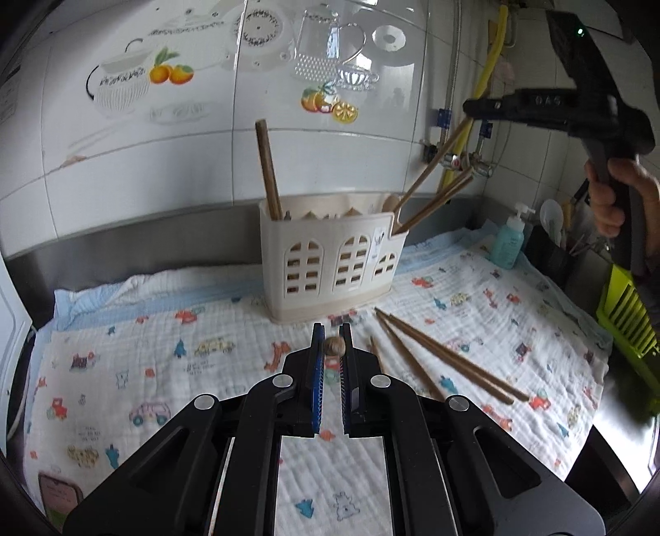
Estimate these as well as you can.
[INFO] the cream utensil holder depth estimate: 293 mm
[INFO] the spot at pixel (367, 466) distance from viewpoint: 174 mm
